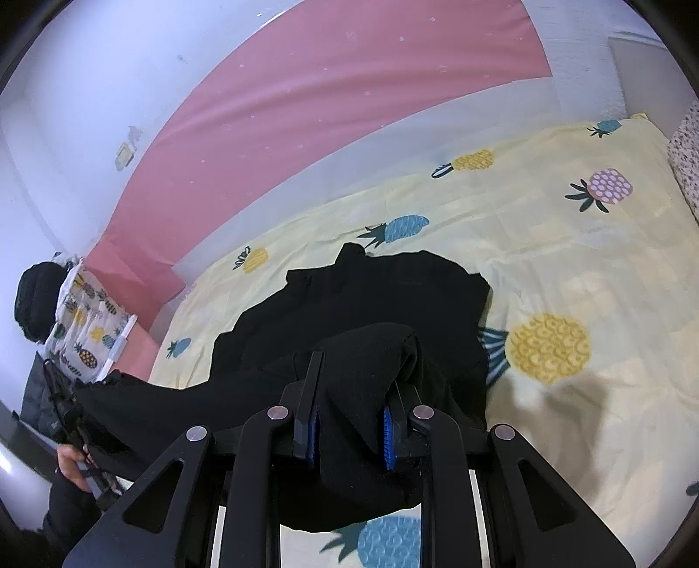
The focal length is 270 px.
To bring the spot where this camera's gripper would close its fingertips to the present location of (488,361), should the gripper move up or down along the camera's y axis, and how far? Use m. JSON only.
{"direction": "down", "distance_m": 0.046}

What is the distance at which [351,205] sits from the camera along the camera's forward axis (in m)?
0.754

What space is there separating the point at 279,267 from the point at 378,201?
326 millimetres

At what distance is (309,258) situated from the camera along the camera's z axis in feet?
2.268

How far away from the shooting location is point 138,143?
685mm

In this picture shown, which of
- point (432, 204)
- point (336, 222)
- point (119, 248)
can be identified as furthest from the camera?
point (119, 248)

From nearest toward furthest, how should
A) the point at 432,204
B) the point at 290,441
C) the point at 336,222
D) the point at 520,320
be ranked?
the point at 290,441, the point at 520,320, the point at 432,204, the point at 336,222

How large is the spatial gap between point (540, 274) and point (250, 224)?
35.50 inches

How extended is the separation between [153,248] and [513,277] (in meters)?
1.428

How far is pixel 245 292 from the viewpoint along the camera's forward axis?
2.587 ft

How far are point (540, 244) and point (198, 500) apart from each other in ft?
1.656

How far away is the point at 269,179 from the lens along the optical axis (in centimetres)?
78.8

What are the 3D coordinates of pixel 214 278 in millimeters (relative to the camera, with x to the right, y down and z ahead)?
(-527, -64, 982)

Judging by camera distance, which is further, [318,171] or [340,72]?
[318,171]

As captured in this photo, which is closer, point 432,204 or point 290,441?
point 290,441

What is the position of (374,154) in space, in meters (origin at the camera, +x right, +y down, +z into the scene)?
(0.076, -0.398, 0.692)

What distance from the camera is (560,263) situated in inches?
12.78

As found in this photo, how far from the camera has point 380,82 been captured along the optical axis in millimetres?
540

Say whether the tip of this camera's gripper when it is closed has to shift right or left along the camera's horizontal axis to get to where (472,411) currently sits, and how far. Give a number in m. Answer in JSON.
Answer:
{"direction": "right", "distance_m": 0.137}

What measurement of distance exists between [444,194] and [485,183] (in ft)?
0.346

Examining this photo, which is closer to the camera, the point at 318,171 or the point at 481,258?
the point at 481,258

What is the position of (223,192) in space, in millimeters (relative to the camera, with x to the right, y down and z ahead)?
(-437, -359, 838)

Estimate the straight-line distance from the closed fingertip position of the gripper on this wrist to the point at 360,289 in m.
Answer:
0.350

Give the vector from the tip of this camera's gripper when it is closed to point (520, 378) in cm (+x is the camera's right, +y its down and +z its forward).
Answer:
(20.0, 6.0, 12.7)

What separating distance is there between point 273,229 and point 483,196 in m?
0.691

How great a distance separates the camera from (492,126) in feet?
1.838

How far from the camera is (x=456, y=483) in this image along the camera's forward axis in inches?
1.89
